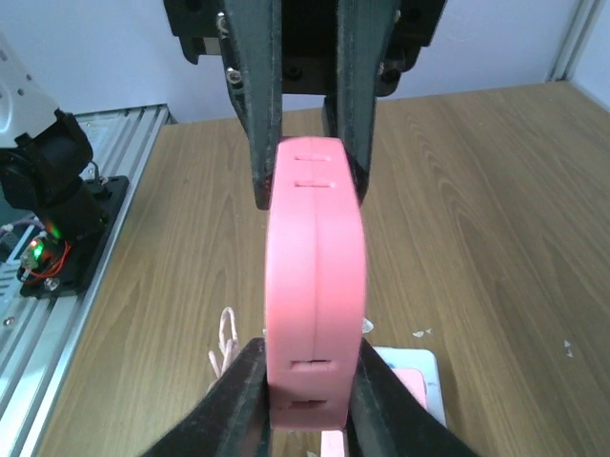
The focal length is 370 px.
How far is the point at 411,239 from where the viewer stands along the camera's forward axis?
413 mm

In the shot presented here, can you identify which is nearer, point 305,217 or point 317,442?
point 305,217

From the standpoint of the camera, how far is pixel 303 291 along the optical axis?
0.06 meters

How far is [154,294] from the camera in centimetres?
38.9

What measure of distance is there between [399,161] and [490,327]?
259 millimetres

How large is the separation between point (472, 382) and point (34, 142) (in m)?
0.44

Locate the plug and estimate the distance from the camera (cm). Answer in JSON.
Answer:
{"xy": [315, 276], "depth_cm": 6.1}

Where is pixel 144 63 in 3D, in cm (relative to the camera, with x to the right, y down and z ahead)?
(-27.3, -28.1, 62.3)

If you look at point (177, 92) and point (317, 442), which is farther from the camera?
point (177, 92)

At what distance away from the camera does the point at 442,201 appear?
1.477 feet

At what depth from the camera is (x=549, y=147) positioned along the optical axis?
507mm

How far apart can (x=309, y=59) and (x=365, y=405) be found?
129 mm

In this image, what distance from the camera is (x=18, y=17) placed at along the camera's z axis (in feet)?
1.86

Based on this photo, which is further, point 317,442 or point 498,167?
point 498,167

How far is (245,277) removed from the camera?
395 mm

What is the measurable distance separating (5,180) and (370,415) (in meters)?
0.43

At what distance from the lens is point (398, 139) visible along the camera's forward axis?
551 mm

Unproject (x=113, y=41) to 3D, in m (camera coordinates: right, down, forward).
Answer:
(-0.312, -0.305, 0.597)
